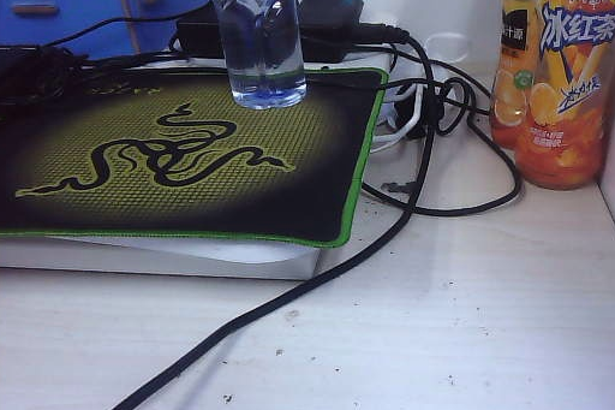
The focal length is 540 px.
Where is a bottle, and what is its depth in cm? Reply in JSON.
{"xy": [264, 43], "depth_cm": 38.1}
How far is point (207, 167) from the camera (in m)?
0.34
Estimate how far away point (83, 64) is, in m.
0.49
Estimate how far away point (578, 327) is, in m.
0.31
